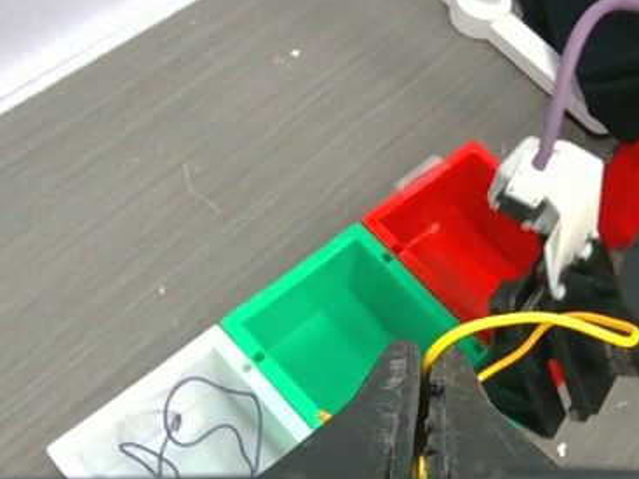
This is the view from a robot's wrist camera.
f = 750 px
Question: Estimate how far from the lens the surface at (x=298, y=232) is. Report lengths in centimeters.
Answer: 62 centimeters

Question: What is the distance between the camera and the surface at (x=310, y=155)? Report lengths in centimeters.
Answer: 66 centimeters

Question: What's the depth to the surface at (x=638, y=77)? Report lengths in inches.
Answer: 21 inches

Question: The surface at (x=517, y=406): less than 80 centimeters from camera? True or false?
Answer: True

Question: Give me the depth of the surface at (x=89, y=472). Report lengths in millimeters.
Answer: 473 millimeters

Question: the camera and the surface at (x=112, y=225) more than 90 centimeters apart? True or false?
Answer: False

